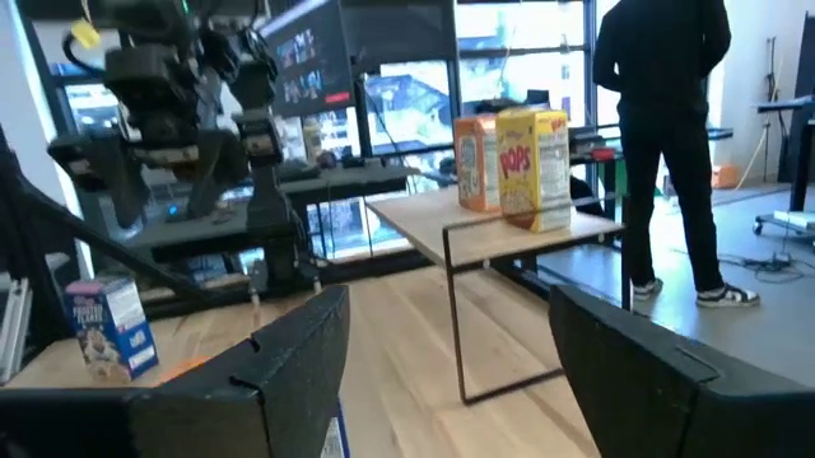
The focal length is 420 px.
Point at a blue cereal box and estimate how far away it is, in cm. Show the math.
Position in the image: (103, 303)
Edges: (94, 279), (127, 380)
Apparent span = sqrt((127 - 94)**2 + (380 - 279)**2) = 106 px
True span ~ 13.1 cm
Depth = focal length * true span / apparent span = 420 * 13.1 / 106 = 51.9 cm
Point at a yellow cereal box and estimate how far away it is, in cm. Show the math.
Position in the image: (530, 127)
Edges: (531, 108), (536, 231)
Apparent span = sqrt((536 - 531)**2 + (231 - 108)**2) = 123 px
True span ~ 12.6 cm
Depth = focal length * true span / apparent span = 420 * 12.6 / 123 = 43.0 cm
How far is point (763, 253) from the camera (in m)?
2.802
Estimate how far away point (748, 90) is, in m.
4.397
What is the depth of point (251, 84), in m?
0.699
